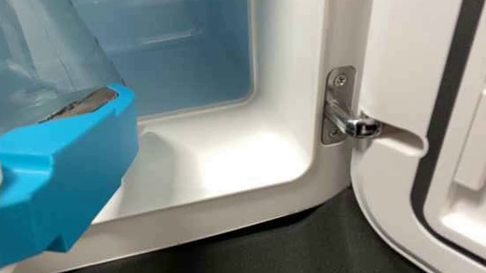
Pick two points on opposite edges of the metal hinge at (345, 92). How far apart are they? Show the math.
True size ≈ 2.8 cm
Edge pixels: (341, 66), (352, 137)
Apparent size = √((352 − 341)² + (137 − 66)²) = 72 px
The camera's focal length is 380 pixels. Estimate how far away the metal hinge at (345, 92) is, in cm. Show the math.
Distance = focal length × true size ÷ apparent size = 380 × 2.8 ÷ 72 = 14.8 cm
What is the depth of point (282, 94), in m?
0.19
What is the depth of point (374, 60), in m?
0.14
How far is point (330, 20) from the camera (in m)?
0.14
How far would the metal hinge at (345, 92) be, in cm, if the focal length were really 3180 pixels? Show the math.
Distance = focal length × true size ÷ apparent size = 3180 × 2.8 ÷ 72 = 123.7 cm
